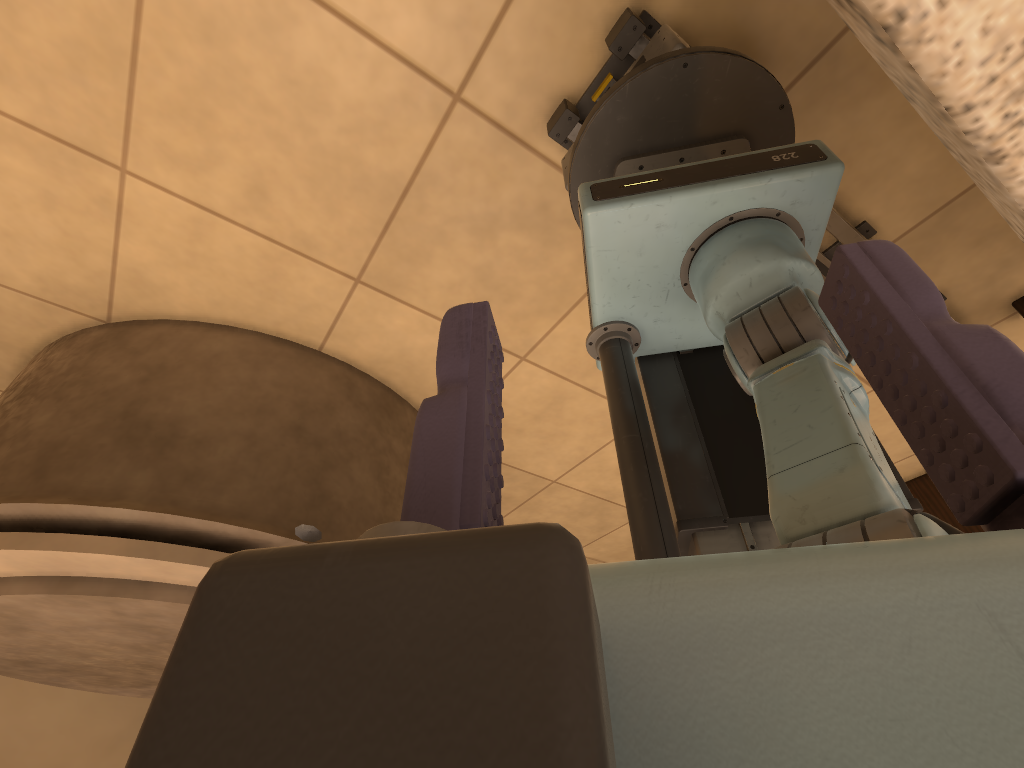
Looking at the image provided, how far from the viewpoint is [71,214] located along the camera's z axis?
1.313 meters

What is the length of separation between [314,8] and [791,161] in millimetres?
947

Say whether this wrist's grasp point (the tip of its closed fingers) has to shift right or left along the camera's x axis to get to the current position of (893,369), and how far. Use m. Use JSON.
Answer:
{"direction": "right", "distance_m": 0.072}

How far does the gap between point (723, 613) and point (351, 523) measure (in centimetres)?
154.2

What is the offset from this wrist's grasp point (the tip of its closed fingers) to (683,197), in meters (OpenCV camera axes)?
(0.222, -0.224, 0.518)

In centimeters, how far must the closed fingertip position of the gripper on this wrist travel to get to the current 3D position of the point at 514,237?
131.8

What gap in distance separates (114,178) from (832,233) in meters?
1.851

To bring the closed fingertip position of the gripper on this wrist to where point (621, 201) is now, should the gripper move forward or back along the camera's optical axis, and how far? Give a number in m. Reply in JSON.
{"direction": "forward", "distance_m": 0.528}

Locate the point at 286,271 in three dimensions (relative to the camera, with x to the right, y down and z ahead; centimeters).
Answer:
(-65.7, -32.8, 145.4)

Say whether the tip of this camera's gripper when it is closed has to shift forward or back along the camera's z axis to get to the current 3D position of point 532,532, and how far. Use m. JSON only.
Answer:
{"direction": "back", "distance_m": 0.081}

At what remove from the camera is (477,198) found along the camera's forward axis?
1291mm

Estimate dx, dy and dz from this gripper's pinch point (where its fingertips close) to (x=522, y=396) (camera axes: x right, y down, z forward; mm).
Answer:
(43, 61, 1771)

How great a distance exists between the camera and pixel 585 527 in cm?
272.9

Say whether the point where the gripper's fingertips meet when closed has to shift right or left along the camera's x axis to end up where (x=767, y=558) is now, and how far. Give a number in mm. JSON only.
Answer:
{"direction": "right", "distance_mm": 31}

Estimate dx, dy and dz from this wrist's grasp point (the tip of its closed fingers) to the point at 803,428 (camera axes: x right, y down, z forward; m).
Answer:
(0.223, 0.048, 0.259)

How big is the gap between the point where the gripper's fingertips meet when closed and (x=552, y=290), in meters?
1.429

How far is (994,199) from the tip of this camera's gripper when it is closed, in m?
0.454

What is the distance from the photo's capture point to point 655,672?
0.048 meters

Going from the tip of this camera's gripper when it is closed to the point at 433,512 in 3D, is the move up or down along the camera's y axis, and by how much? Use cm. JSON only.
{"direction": "down", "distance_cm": 3.4}

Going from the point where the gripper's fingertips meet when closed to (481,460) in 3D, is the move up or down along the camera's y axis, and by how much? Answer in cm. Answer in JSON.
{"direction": "down", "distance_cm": 2.7}
